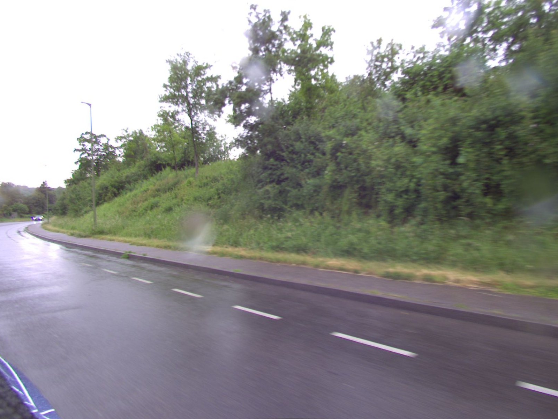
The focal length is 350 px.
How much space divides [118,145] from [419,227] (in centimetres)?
4489

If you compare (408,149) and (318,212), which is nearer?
(408,149)

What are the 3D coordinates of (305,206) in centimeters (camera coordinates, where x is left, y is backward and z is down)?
(-98, -1274, -10)

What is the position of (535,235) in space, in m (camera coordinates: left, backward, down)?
(-5.36, -7.03, 0.54)

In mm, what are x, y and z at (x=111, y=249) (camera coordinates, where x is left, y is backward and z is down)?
(6967, -14888, 1605)

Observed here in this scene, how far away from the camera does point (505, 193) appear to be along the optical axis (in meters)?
8.34

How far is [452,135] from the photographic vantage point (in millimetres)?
8680

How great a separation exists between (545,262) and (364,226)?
14.2ft

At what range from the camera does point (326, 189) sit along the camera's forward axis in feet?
39.3

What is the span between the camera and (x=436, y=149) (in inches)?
325

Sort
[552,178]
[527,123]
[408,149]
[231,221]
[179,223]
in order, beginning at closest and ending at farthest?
[527,123] → [552,178] → [408,149] → [231,221] → [179,223]

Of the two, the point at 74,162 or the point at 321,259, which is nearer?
the point at 321,259

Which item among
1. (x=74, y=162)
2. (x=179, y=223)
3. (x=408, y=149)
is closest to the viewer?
(x=408, y=149)

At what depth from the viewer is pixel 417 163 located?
966cm

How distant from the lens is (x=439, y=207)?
8810mm

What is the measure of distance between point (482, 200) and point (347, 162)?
15.5 ft

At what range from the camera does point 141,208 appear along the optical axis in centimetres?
2387

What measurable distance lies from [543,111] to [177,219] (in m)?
15.3

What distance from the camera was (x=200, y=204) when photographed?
18.9m

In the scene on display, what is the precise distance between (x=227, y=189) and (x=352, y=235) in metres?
11.0

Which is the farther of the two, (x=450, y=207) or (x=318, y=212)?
(x=318, y=212)

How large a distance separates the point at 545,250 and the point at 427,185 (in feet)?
10.2

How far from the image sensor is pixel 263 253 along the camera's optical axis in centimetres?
1125
